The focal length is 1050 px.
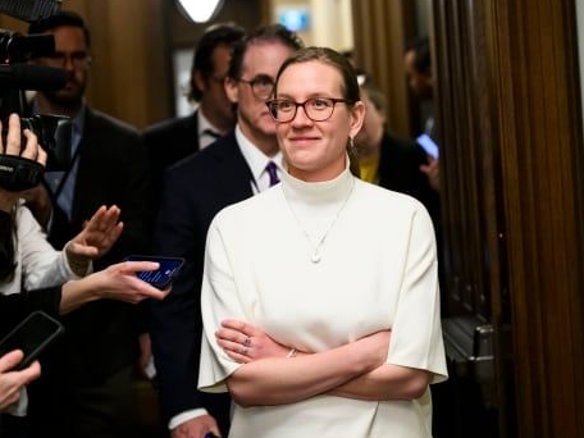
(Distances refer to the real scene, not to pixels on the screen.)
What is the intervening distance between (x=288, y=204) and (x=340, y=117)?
0.20 metres

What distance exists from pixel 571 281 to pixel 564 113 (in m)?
0.37

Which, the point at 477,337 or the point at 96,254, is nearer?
the point at 96,254

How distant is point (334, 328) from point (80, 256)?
628 mm

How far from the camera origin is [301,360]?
74.0 inches

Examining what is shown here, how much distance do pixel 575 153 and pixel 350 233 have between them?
619mm

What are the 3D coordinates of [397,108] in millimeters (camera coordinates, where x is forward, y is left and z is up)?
(5192, -523, 549)

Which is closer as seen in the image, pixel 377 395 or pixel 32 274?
pixel 377 395

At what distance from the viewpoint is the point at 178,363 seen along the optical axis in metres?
2.37

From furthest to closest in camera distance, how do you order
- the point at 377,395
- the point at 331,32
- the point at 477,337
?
the point at 331,32
the point at 477,337
the point at 377,395

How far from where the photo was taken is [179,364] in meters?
2.37

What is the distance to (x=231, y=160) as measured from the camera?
2524 mm

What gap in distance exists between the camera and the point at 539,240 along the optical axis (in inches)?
90.8

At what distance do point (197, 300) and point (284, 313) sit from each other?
0.55 metres

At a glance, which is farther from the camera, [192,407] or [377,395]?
[192,407]

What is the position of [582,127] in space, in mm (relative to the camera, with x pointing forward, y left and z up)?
(2275, -629, 198)

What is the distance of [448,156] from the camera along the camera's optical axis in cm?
323

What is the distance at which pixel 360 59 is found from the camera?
5.34m

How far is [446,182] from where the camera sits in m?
3.28

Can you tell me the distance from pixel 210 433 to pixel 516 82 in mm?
1007

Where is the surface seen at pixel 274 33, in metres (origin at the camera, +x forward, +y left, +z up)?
(2.60, 0.04, 0.46)

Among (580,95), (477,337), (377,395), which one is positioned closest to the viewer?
(377,395)

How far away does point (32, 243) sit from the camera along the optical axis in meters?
2.34
